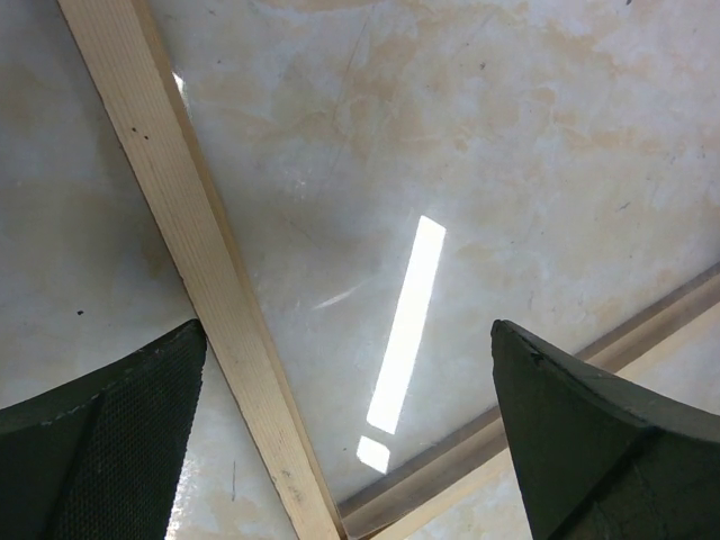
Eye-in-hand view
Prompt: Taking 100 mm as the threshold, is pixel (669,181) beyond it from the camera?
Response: Yes

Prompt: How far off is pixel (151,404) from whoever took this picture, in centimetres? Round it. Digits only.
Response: 10

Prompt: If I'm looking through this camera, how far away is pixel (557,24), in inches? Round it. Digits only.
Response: 8

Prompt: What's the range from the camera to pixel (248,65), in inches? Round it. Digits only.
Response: 6

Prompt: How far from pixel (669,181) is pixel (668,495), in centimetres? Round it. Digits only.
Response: 24

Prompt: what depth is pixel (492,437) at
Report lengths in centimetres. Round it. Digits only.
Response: 26

